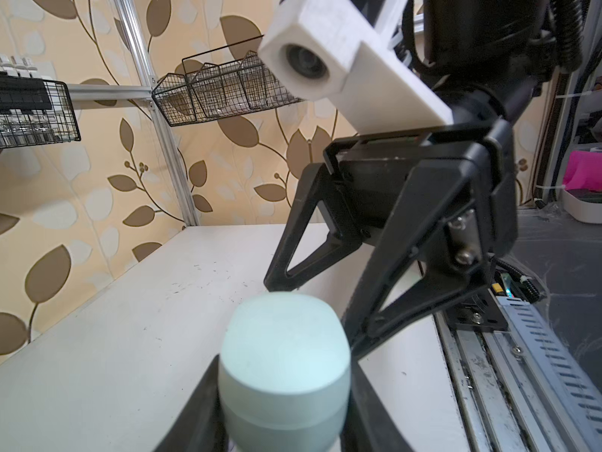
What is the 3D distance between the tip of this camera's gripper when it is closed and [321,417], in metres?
0.04

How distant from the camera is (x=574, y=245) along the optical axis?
490mm

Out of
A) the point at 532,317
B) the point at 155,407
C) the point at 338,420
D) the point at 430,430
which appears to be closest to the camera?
the point at 338,420

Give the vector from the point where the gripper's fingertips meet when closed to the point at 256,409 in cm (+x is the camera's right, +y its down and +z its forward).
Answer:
(-0.4, -1.0, -3.4)

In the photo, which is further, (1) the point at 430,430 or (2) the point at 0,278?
(2) the point at 0,278

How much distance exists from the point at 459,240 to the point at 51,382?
0.56 metres

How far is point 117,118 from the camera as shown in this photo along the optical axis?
2.164ft

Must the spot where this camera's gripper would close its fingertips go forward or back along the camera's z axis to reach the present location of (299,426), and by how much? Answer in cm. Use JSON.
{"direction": "back", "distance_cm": 3.5}

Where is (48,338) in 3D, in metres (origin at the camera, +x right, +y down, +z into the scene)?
(-0.485, 0.202, 0.452)

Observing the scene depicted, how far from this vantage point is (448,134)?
0.12 m

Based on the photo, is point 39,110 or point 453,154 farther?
point 39,110

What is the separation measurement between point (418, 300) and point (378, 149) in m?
0.07

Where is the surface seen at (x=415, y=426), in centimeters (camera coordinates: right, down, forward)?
(11.7, 19.3, 26.8)

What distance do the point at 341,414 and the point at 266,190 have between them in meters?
0.77

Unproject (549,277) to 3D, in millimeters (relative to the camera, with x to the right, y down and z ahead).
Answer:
(394, 77, 428)

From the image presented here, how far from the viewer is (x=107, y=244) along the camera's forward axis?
0.62m

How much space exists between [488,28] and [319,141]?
1.957 ft

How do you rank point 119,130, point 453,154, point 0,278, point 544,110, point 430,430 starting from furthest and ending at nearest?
1. point 119,130
2. point 544,110
3. point 0,278
4. point 430,430
5. point 453,154

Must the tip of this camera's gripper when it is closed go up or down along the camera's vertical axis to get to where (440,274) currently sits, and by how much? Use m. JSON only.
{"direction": "up", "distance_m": 0.029}

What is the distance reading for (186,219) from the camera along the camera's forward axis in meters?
0.90

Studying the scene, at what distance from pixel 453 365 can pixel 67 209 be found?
77.5cm

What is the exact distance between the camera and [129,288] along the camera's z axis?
1.860 ft

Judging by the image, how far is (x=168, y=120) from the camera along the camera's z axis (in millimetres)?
720

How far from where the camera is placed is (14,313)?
0.45 metres

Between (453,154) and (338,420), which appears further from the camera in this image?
(453,154)

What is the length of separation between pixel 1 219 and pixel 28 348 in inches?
9.03

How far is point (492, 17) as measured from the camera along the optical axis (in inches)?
5.22
